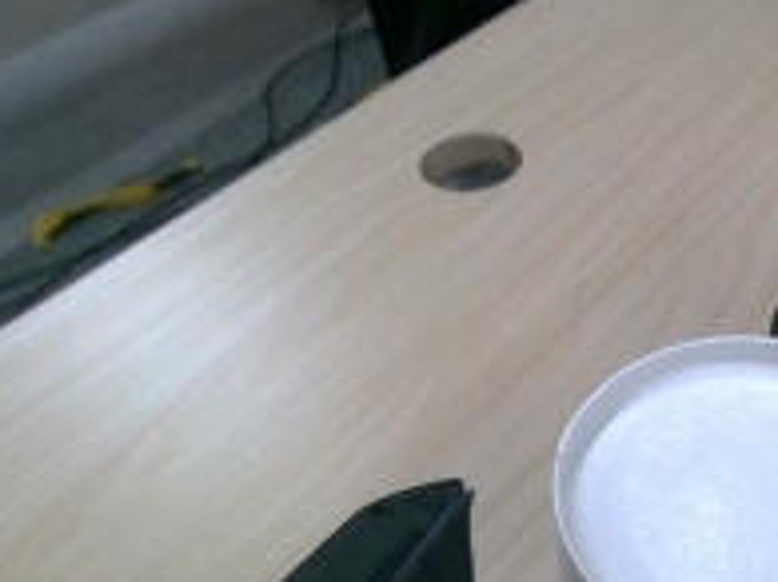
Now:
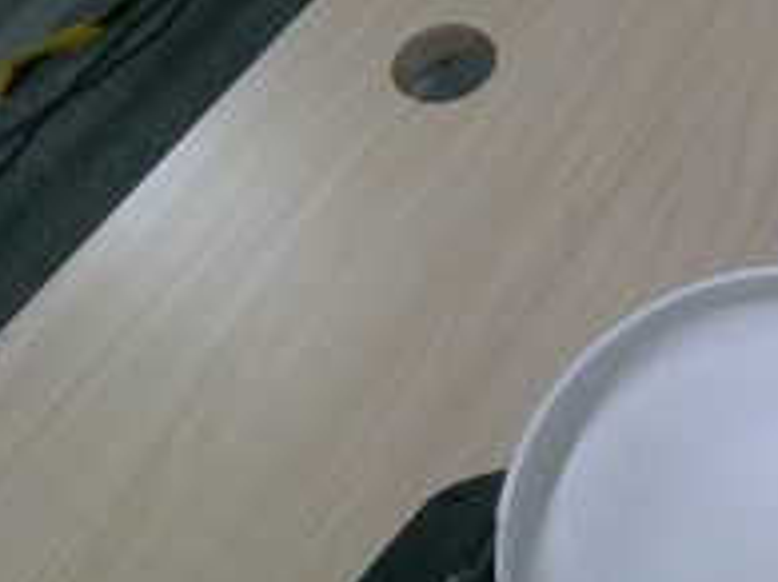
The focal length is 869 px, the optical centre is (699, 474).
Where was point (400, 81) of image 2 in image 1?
[427, 174]
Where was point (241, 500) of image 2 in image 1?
[179, 526]
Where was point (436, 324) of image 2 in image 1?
[423, 377]
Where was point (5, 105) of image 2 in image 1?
[47, 247]
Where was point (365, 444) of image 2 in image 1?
[326, 482]
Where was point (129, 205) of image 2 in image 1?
[135, 250]
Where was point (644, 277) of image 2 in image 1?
[641, 352]
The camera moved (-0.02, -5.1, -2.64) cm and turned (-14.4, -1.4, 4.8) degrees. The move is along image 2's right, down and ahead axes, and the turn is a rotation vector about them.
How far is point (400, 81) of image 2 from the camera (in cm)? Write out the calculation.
In image 1: (427, 174)
Lens distortion: small
Corrected for the turn = (427, 174) rotated by (14.4, 1.4, -4.8) degrees = (380, -68)
Disparity in y = -68 - 81 = -149 px
Pixels from centre = -68 - 474 = -542 px
Depth = (focal length * move down - pixels from centre * move ahead) / disparity = (869 * (-5.1) - (-542) * (-2.64)) / (-149) = (-4431.9 - 1430.88) / (-149) = -5862.78 / (-149) = 39.3 cm
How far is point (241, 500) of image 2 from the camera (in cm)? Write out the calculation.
In image 1: (179, 526)
Lens distortion: small
Corrected for the turn = (179, 526) rotated by (14.4, 1.4, -4.8) degrees = (199, 349)
Disparity in y = 349 - 500 = -151 px
Pixels from centre = 349 - 474 = -125 px
Depth = (focal length * move down - pixels from centre * move ahead) / disparity = (869 * (-5.1) - (-125) * (-2.64)) / (-151) = (-4431.9 - 330) / (-151) = -4761.9 / (-151) = 31.5 cm
